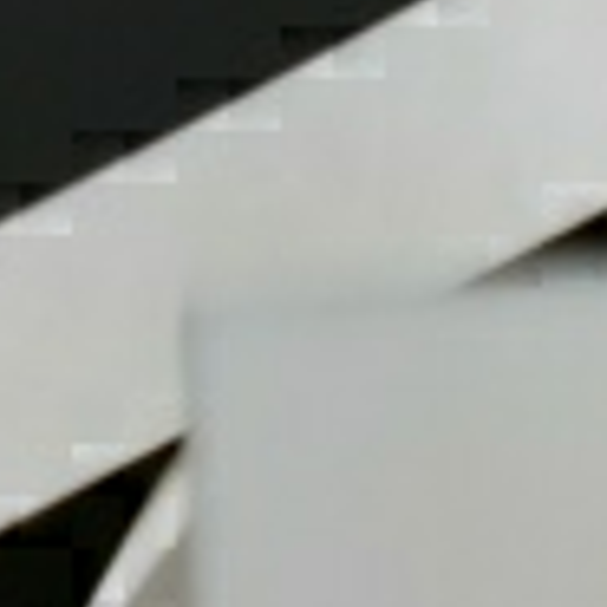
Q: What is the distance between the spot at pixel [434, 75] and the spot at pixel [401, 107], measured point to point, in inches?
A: Around 0.2 inches.
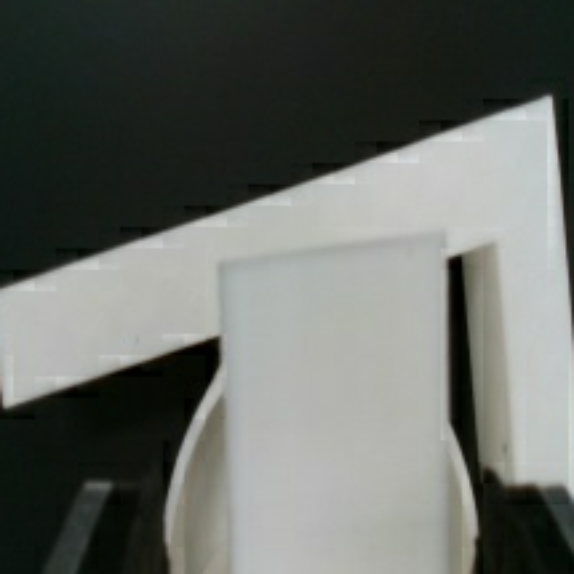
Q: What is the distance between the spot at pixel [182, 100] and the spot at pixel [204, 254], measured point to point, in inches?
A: Around 1.7 inches.
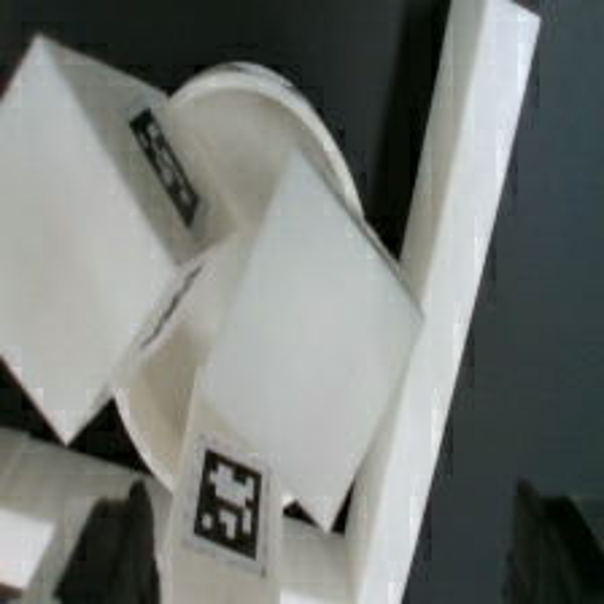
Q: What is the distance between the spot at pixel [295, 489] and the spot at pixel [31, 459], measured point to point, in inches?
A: Around 5.7 inches.
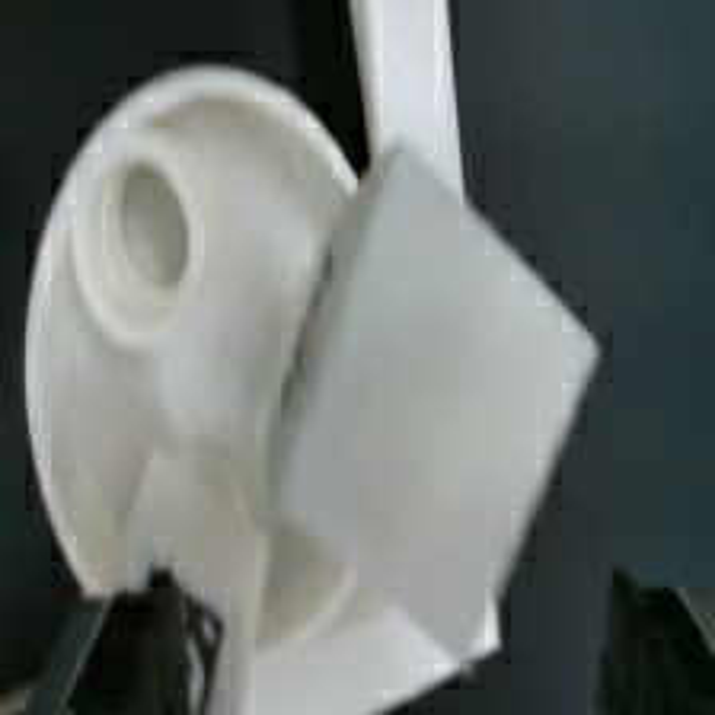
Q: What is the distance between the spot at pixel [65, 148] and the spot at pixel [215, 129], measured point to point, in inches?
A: Around 1.8 inches.
